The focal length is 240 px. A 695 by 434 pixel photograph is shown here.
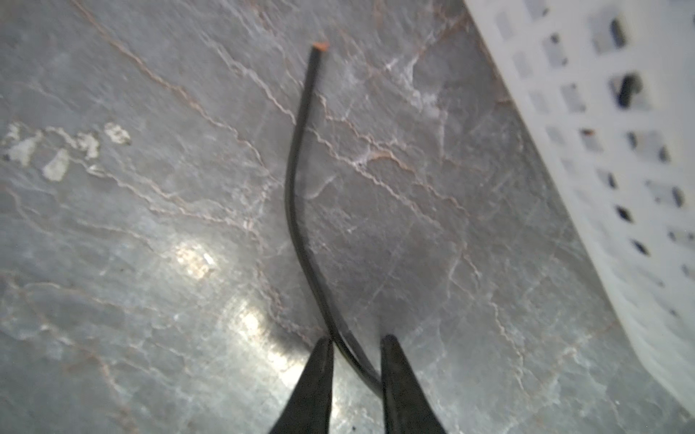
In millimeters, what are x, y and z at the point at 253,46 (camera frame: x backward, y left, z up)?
(-78, 31, 50)

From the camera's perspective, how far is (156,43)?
0.075 metres

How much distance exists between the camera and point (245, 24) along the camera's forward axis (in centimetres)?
7.7

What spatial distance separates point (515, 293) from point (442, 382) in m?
0.048

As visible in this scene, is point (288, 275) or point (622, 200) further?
point (288, 275)

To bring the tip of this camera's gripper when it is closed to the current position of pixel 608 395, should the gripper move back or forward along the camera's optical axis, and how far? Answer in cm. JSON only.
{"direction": "forward", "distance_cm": 2.3}

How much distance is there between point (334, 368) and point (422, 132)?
3.67 inches

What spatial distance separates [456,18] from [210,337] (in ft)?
0.455

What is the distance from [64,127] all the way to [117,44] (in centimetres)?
3.0

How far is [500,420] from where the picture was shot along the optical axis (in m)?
0.113

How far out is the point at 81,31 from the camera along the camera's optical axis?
0.240ft

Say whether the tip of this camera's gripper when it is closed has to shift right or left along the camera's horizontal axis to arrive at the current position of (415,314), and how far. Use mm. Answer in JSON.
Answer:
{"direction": "right", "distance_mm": 26}

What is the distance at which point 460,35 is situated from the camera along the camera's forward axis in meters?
0.084

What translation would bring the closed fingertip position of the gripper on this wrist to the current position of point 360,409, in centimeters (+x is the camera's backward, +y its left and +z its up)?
(-1.0, -0.4, -2.8)

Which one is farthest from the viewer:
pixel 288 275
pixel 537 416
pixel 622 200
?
pixel 537 416

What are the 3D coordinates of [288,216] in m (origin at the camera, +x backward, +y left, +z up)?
(-0.087, 0.023, -0.001)

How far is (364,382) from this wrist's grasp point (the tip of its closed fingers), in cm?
1.9

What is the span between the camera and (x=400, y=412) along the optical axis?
6.1 cm

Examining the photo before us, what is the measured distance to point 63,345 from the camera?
88 millimetres

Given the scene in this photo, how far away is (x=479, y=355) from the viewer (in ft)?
0.348

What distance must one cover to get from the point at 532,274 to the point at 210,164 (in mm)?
131

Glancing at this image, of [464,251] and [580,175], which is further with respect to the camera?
[464,251]

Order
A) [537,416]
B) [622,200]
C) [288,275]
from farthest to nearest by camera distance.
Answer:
[537,416]
[288,275]
[622,200]

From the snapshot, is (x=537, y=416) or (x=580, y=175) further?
(x=537, y=416)

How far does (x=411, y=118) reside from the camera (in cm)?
8.7

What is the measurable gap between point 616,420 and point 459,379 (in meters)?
0.089

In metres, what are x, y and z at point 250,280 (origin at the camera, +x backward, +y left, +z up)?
(-0.090, 0.037, -0.023)
